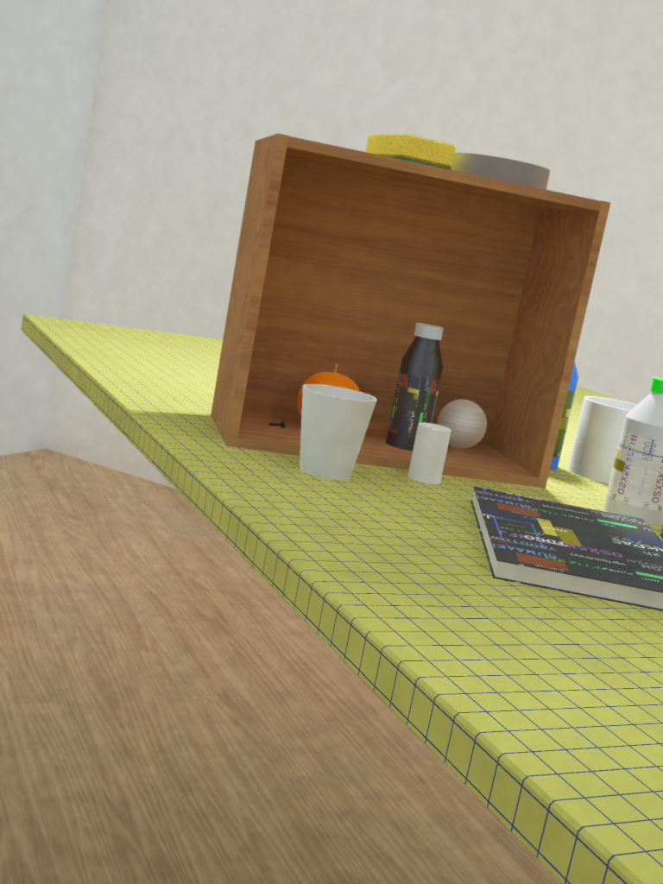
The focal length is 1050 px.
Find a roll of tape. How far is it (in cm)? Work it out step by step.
Pixel: (501, 169)
Edge pixels: (454, 159), (548, 178)
Size in pixels = √((548 - 454)² + (178 - 159)²) = 96 px
Actual size ≈ 9.9 cm
Distance from the camera = focal length × actual size / size in pixels = 1050 × 9.9 / 96 = 108.3 cm
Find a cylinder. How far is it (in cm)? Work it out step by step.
Pixel: (429, 453)
Edge pixels: (423, 483), (435, 424)
Size in pixels = √((435 - 423)² + (483 - 424)²) = 60 px
Actual size ≈ 6.0 cm
Distance from the camera = focal length × actual size / size in pixels = 1050 × 6.0 / 60 = 105.0 cm
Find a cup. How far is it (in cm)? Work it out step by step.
Pixel: (332, 429)
Edge pixels: (301, 427), (362, 437)
Size in pixels = √((362 - 301)² + (437 - 427)²) = 62 px
Actual size ≈ 5.8 cm
Distance from the camera = focal length × actual size / size in pixels = 1050 × 5.8 / 62 = 98.2 cm
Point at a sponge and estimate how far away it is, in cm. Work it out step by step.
Pixel: (413, 149)
Edge pixels: (408, 160), (413, 135)
Size in pixels = √((413 - 408)² + (160 - 135)²) = 25 px
Actual size ≈ 2.5 cm
Distance from the camera = focal length × actual size / size in pixels = 1050 × 2.5 / 25 = 105.0 cm
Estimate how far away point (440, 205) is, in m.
1.20
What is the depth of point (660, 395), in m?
1.05
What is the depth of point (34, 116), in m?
3.97
